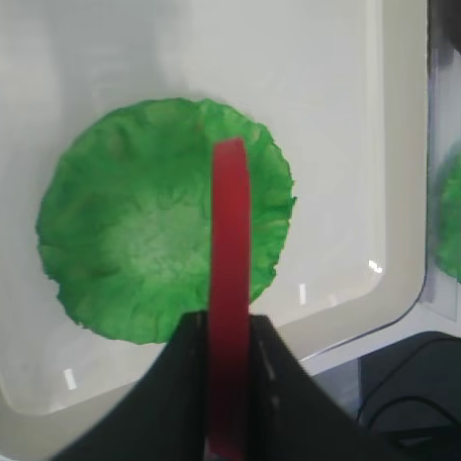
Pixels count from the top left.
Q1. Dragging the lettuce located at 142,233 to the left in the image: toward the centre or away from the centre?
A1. away from the centre

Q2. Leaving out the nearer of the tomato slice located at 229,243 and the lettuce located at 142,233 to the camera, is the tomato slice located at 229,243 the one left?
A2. no

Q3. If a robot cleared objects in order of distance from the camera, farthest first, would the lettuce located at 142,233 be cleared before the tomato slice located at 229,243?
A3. yes

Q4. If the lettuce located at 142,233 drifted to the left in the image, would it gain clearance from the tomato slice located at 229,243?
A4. yes

